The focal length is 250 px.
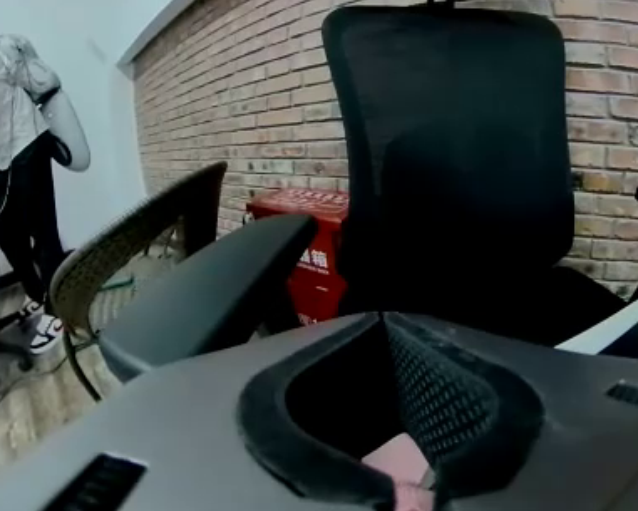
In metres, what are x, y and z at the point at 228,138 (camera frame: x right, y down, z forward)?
(-0.424, -0.500, 1.051)

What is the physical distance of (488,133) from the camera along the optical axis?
358 millimetres

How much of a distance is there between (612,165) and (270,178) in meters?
1.104

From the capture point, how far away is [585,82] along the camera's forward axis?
27.5 cm

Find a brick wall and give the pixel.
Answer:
(630,101)

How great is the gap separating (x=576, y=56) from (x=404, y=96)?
45.4 cm

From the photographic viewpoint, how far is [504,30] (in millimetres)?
291

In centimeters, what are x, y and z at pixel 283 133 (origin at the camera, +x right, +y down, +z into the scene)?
(-14.2, -43.2, 85.0)

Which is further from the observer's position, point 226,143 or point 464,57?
point 226,143

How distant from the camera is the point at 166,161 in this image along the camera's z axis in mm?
1553

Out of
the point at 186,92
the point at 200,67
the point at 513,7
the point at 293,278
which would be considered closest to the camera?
the point at 513,7

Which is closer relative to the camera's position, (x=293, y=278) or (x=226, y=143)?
(x=293, y=278)

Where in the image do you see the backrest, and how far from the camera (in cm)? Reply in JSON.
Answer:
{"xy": [454, 151], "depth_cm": 38.4}

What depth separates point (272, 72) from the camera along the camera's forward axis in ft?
2.543

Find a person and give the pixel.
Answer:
(7, 114)

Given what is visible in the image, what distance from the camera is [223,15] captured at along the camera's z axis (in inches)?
31.82

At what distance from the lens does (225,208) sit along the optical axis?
1.265 meters

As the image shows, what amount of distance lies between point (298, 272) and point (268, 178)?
1.418 ft

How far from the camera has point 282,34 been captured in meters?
0.684

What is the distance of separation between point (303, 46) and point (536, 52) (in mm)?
699
